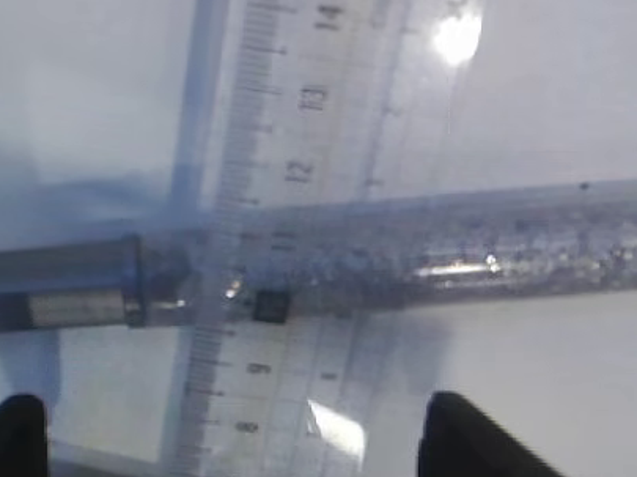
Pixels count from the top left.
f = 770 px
**How far away from the fingertips is the silver glitter glue pen at (345, 271)?**
3.3 cm

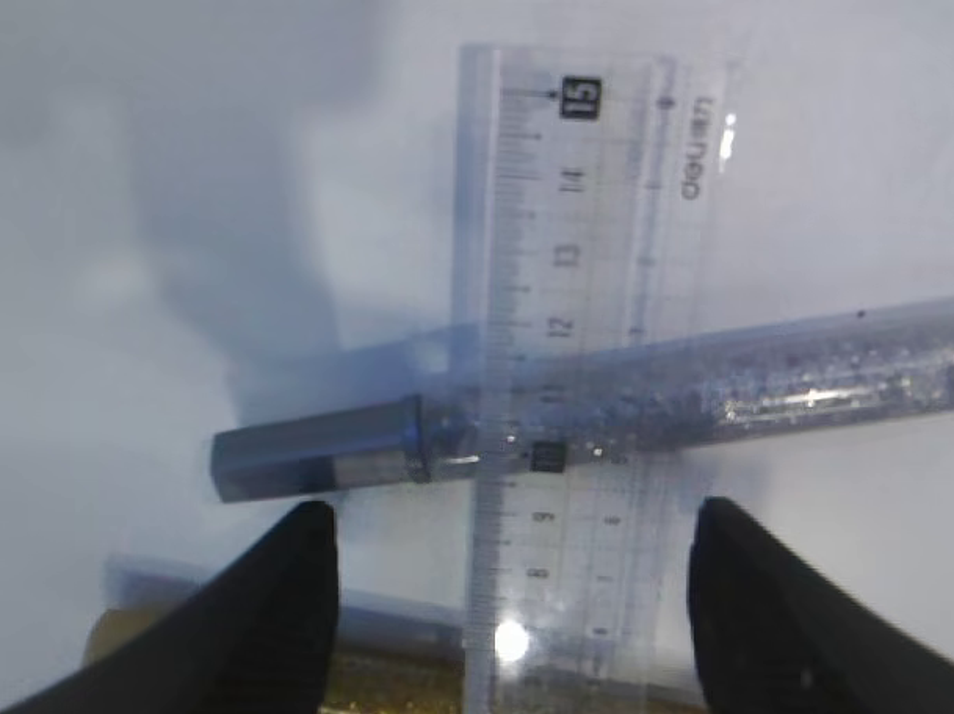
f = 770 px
**How far away from the fingertips is the gold glitter glue tube at (389, 695)?**
3.6 cm

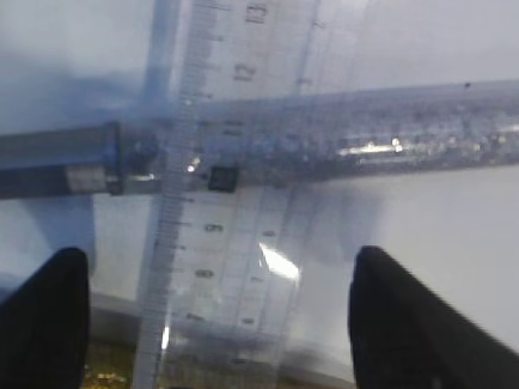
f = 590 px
**How far away from the fingertips is the silver glitter glue pen at (340, 145)?**
3.9 cm

